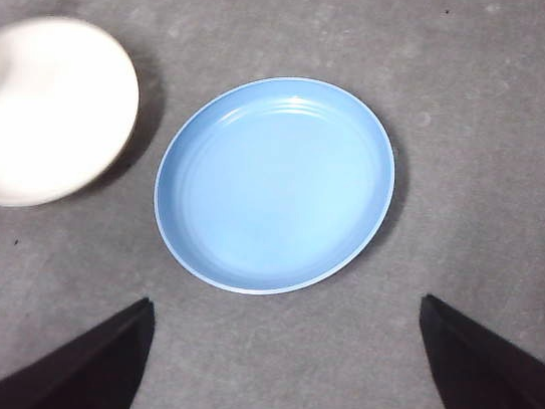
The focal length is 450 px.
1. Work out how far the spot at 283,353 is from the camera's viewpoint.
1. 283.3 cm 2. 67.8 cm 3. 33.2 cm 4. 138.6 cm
3. 33.2 cm
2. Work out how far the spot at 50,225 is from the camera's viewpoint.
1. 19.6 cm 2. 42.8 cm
2. 42.8 cm
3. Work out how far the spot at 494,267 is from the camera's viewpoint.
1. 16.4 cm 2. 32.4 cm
2. 32.4 cm
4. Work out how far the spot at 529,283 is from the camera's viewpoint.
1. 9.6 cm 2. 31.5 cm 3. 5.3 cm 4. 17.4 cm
2. 31.5 cm
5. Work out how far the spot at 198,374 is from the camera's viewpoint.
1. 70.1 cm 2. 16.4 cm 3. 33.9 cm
3. 33.9 cm
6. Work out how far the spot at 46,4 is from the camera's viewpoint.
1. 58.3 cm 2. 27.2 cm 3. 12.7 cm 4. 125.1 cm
1. 58.3 cm
